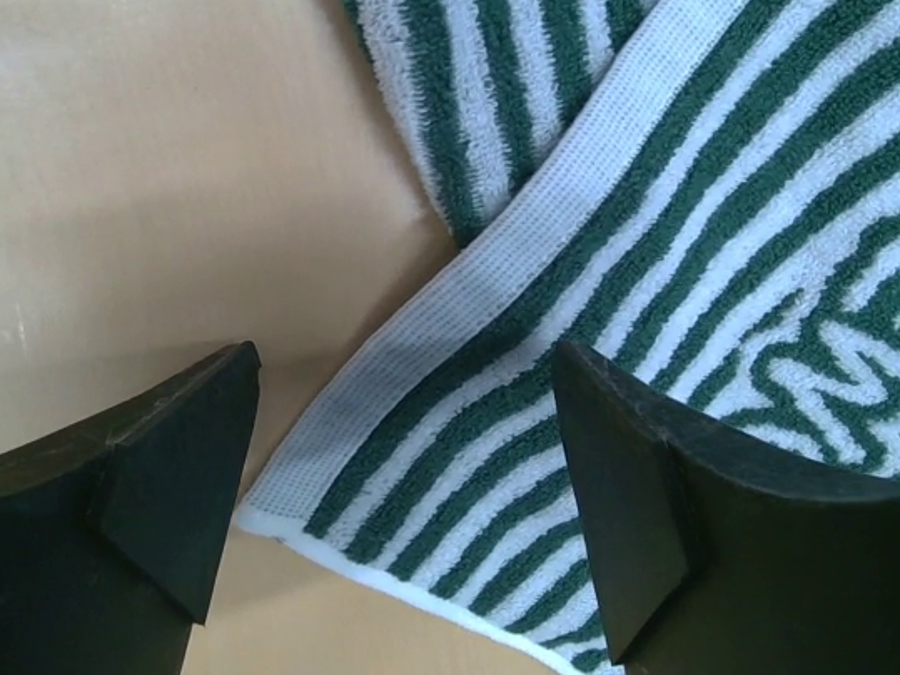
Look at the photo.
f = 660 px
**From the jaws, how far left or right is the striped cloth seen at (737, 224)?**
Right by 8.4 cm

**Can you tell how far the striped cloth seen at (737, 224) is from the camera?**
16.5 cm

